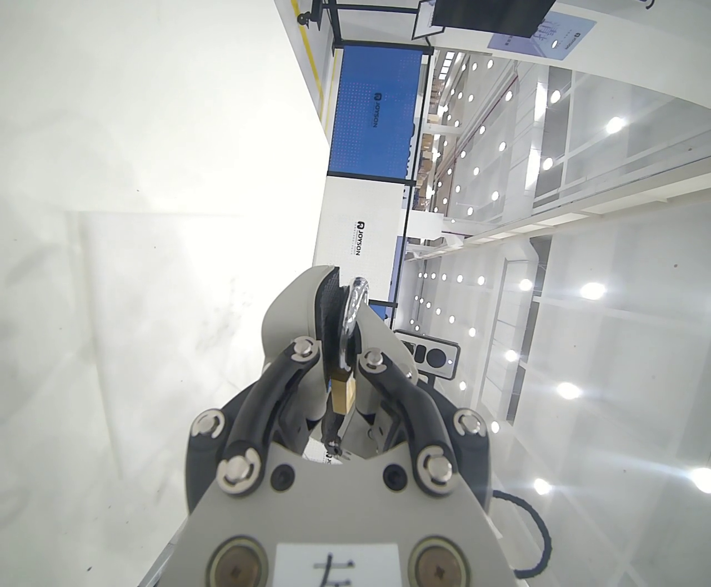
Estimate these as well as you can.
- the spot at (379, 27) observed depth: 261.6 centimeters
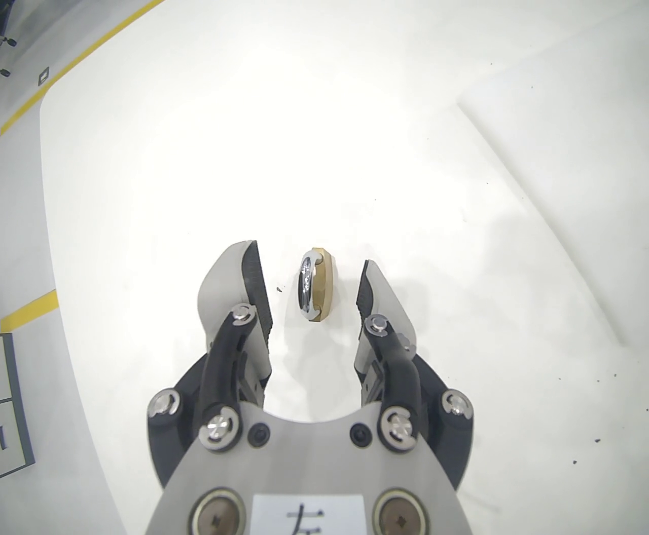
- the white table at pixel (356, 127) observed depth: 18.0 centimeters
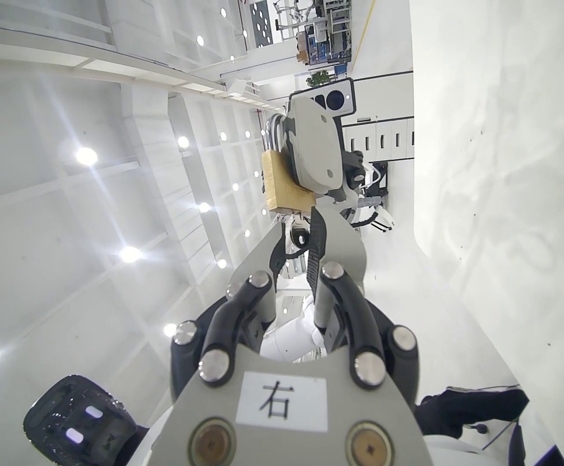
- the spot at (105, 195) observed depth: 319.7 centimeters
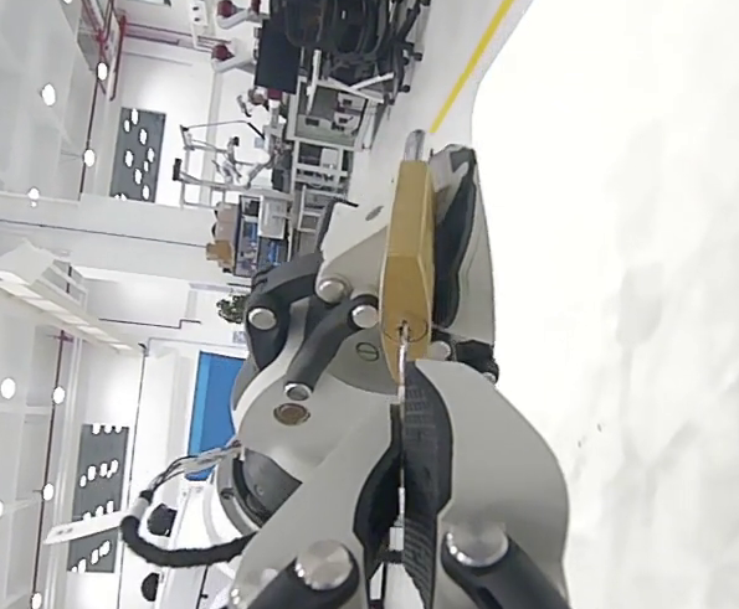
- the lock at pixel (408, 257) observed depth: 17.3 centimeters
